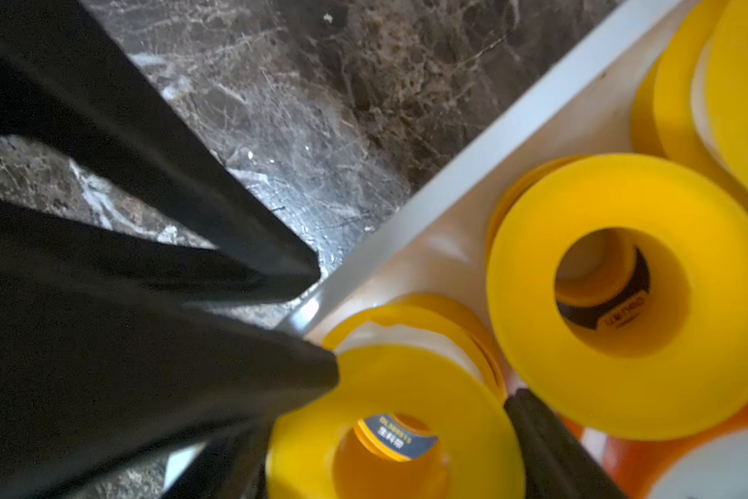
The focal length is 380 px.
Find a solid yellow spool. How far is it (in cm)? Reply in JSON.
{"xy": [338, 490], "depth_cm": 8.3}
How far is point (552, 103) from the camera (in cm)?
6.5
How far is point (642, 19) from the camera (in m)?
0.061
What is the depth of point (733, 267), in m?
0.078
